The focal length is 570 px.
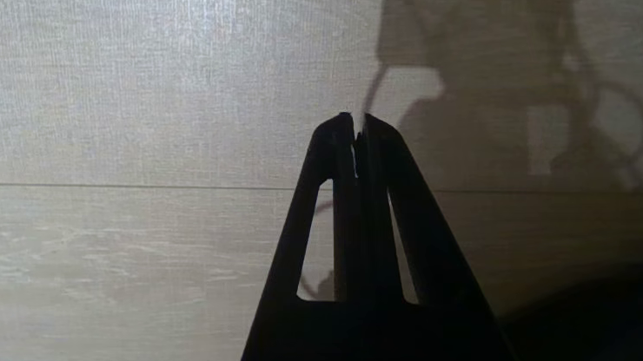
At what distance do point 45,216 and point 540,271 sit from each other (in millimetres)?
448

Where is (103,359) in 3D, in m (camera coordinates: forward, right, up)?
(0.557, -0.215, -0.177)

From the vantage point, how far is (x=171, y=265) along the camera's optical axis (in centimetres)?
51.7

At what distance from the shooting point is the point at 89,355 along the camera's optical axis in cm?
55.6

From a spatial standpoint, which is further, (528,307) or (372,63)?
(528,307)

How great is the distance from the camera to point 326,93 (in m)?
0.457

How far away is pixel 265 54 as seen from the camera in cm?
44.6

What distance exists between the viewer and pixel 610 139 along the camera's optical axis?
0.474 m

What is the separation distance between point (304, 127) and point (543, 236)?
0.234 metres

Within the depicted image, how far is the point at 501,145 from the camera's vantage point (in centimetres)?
47.6

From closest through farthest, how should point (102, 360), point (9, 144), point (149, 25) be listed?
point (149, 25)
point (9, 144)
point (102, 360)

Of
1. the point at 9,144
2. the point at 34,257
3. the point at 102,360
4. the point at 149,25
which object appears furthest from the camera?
the point at 102,360

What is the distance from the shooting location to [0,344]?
0.550 m

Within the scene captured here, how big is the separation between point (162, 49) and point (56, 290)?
255 millimetres

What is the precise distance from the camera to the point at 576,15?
0.436m

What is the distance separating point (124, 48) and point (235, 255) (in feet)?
0.667

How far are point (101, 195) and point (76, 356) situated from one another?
18.0 centimetres

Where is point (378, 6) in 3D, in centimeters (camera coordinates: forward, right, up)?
(43.2, 4.4, 13.5)

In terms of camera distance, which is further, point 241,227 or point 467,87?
point 241,227

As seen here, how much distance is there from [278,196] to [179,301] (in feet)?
0.474

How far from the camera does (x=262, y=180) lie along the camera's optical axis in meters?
0.486

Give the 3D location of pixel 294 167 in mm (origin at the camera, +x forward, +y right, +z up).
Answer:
(481, -23, 12)

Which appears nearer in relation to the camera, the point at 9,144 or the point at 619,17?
the point at 619,17
